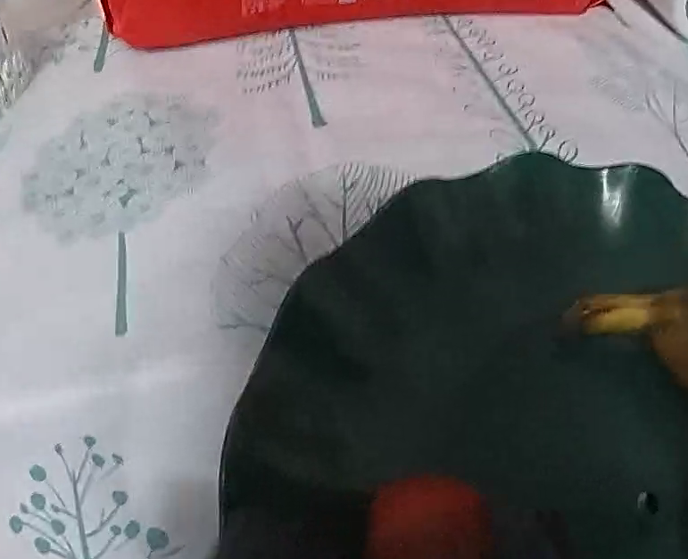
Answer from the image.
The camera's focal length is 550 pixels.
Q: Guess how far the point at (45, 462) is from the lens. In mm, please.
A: 144 millimetres
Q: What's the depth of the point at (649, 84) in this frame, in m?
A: 0.263 metres
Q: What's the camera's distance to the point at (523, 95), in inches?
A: 9.5 inches
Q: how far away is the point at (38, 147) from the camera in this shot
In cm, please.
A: 21.7 centimetres
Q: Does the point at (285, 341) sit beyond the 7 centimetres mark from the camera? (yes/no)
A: Yes
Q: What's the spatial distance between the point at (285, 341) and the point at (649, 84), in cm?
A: 25.7 centimetres
